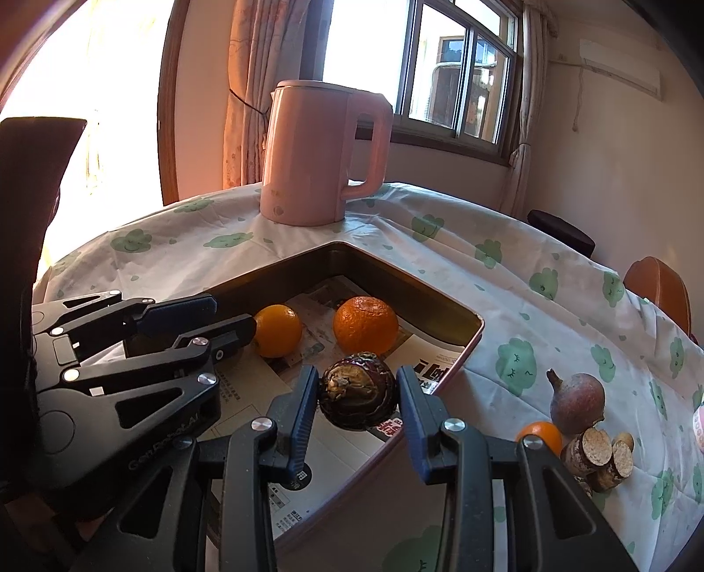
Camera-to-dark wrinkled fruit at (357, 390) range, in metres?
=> around 0.107 m
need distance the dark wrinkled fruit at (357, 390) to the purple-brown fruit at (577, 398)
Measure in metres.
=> around 0.157 m
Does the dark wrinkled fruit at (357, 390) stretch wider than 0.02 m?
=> yep
